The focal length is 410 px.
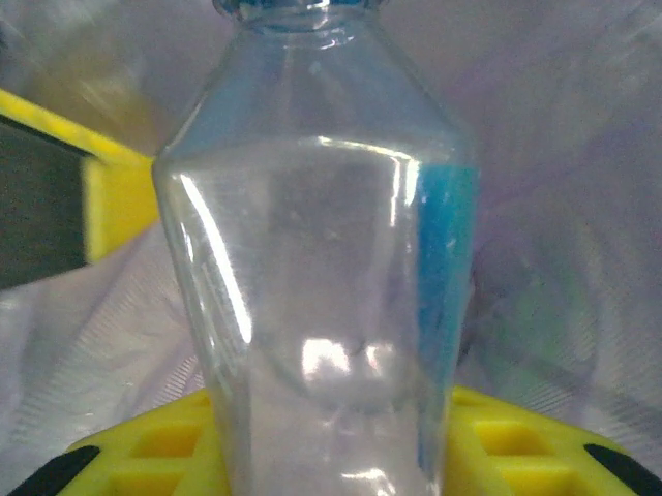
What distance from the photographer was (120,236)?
0.13m

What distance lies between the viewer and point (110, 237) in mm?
124

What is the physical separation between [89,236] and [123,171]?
2.2cm

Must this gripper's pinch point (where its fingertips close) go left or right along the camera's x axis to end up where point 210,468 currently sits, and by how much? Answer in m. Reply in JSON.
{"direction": "left", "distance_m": 0.019}

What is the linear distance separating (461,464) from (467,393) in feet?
0.07

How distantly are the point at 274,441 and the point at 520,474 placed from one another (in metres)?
0.04

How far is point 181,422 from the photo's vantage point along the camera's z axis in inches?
2.81

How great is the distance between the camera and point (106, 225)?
0.12 meters

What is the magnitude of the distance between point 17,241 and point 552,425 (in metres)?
0.14

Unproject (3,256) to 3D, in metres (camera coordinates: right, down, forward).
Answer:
(-0.092, 0.001, 0.111)

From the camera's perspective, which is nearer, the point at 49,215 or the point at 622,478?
the point at 622,478

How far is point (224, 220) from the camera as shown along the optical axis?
0.222ft

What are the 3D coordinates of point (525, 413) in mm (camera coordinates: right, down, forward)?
(35, 29, 72)

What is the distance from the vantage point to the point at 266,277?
0.220 feet

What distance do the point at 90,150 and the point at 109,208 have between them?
1.8 centimetres

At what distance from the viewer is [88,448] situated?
6.2 centimetres

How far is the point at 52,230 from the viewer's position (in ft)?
0.37

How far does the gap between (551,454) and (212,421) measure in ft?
0.18

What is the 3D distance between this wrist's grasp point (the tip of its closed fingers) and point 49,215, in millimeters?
94

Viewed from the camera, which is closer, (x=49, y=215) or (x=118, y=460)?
(x=118, y=460)

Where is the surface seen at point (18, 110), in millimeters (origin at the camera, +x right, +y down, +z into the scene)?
(-81, -37, 103)

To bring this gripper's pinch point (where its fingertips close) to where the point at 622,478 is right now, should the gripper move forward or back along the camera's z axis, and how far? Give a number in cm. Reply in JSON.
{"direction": "back", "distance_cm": 3.9}

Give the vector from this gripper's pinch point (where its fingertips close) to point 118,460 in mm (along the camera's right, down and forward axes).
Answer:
(-33, -4, -34)

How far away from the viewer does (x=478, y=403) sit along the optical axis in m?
0.08
